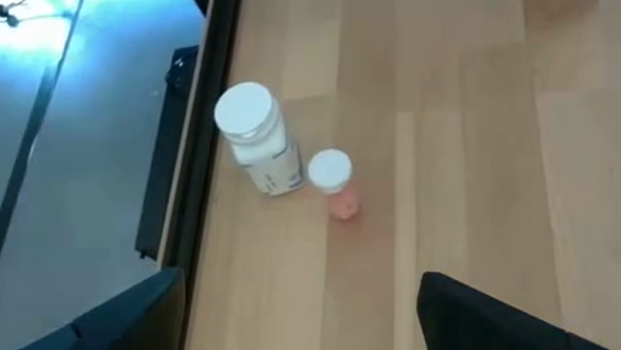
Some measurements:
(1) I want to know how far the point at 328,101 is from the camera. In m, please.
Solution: ~0.385 metres
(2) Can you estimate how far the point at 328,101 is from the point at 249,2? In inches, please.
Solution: ~6.0 inches
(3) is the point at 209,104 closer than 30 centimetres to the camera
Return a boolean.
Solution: false
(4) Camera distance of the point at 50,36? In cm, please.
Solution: ~198.4 centimetres
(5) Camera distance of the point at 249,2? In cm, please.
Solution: ~46.1 centimetres
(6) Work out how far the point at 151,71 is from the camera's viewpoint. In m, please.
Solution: ~1.718 metres
